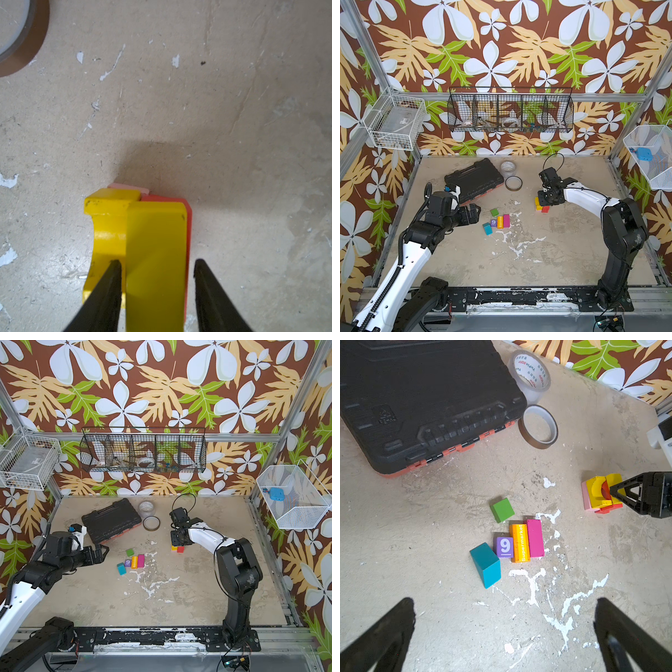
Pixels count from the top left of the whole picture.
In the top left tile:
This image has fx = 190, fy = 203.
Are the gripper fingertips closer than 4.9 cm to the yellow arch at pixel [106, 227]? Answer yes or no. yes
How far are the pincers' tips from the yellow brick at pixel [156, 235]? About 2.2 cm.
